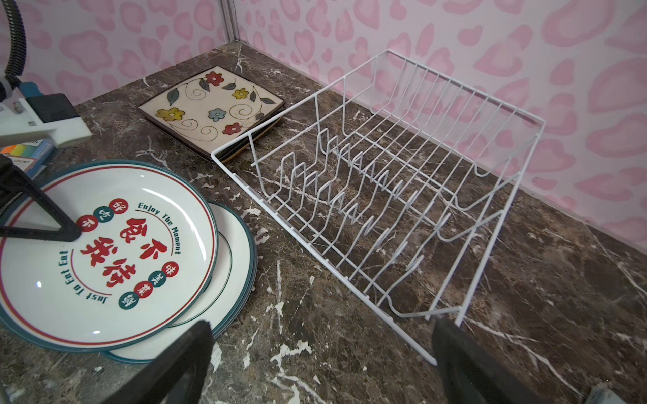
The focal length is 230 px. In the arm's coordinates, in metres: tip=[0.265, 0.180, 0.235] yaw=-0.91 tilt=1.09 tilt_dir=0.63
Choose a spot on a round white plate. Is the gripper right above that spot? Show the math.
Round white plate: at (91, 293)
Where the gripper would land: (308, 360)
Offset right in the picture ≈ -0.240 m
Offset up in the picture ≈ 0.056 m
Picture right, in the arm's axes = (cos(yaw), sin(yaw)) = (cos(-0.91), sin(-0.91)) = (0.614, -0.790)
Picture up, in the arm's axes = (-sin(yaw), cos(yaw)) = (0.790, 0.614)
Move = offset right * picture right + offset up * picture up = -0.240 * (0.614, -0.790) + 0.056 * (0.790, 0.614) = (-0.103, 0.224) m
Target = tip + move = (0.265, 0.180) + (-0.103, 0.224) = (0.162, 0.404) m
Distance to move = sqrt((-0.103)^2 + 0.224^2) = 0.247 m
Lined up (within 0.02 m)? 0.247 >= 0.02, so no
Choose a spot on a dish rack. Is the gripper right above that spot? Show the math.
Dish rack: at (389, 186)
Where the gripper would land: (308, 360)
Offset right in the picture ≈ 0.152 m
Offset up in the picture ≈ 0.267 m
Picture right, in the arm's axes = (cos(yaw), sin(yaw)) = (cos(-0.91), sin(-0.91)) = (0.614, -0.790)
Picture up, in the arm's axes = (-sin(yaw), cos(yaw)) = (0.790, 0.614)
Move = offset right * picture right + offset up * picture up = 0.152 * (0.614, -0.790) + 0.267 * (0.790, 0.614) = (0.304, 0.044) m
Target = tip + move = (0.265, 0.180) + (0.304, 0.044) = (0.569, 0.224) m
Distance to move = sqrt(0.304^2 + 0.044^2) = 0.307 m
Lined up (within 0.02 m)? 0.307 >= 0.02, so no
